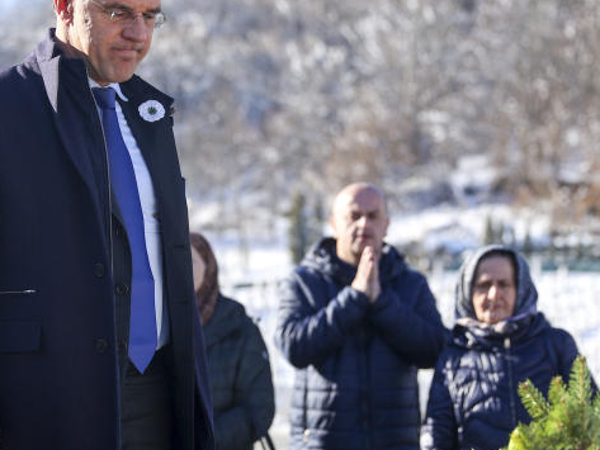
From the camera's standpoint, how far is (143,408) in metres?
2.68

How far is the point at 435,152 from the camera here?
53026 millimetres

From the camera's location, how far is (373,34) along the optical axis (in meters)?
57.2

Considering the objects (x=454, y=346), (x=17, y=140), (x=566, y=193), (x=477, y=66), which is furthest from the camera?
(x=477, y=66)

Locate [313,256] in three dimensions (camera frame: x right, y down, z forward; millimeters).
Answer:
(59, 134, 5545)

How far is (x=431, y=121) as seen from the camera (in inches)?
2127

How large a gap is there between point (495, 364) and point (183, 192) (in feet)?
7.51

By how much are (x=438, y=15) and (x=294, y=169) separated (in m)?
9.02

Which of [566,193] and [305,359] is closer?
[305,359]

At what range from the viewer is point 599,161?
39.2 m

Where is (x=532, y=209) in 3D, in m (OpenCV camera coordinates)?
(6.97, -0.45, 39.70)

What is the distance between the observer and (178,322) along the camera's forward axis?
2.70 meters

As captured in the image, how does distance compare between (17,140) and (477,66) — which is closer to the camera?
(17,140)

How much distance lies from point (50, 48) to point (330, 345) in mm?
2594

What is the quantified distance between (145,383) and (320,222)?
2713cm

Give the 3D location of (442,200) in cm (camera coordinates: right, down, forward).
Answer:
(535, -90, 4977)

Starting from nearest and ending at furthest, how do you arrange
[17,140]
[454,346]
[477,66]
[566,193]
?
[17,140]
[454,346]
[566,193]
[477,66]

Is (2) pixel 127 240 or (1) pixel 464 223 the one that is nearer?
(2) pixel 127 240

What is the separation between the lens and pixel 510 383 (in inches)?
187

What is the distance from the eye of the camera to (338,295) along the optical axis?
16.8 feet

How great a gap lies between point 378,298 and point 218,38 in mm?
72935

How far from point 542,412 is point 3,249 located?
1059 millimetres

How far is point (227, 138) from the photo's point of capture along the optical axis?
185 feet
